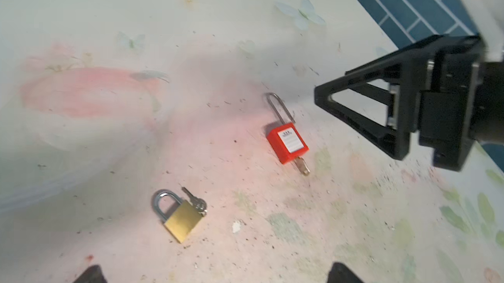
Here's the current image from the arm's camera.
**Question:** On a mirror-reversed display of this view, which side of the red padlock at 284,137 would the brass padlock at 183,218 show up on, left or right?
**Answer:** right

**Question:** Pushing the brass padlock at 183,218 over toward the red padlock at 284,137: right or left, camera view?
**Answer:** right

